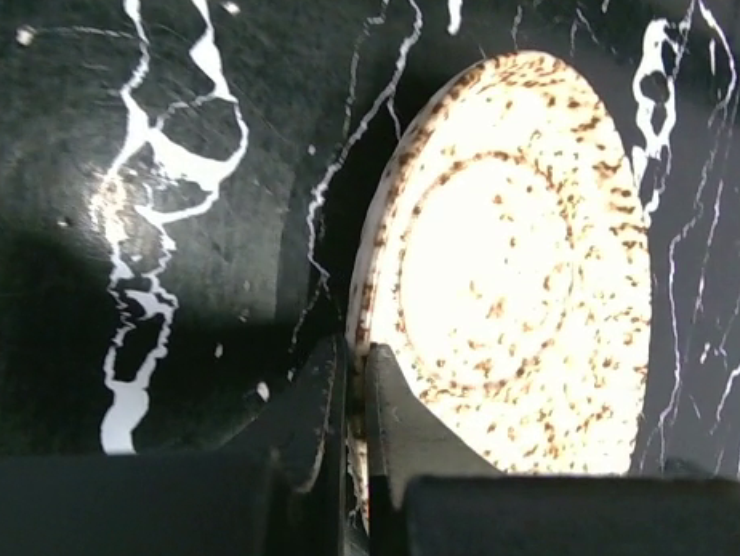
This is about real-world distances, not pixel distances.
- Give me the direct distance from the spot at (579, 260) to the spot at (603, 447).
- approximately 67 mm
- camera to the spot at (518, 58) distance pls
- approximately 147 mm
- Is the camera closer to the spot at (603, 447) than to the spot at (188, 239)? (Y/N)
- N
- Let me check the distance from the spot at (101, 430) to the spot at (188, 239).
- approximately 43 mm
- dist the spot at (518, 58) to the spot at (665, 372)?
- approximately 148 mm
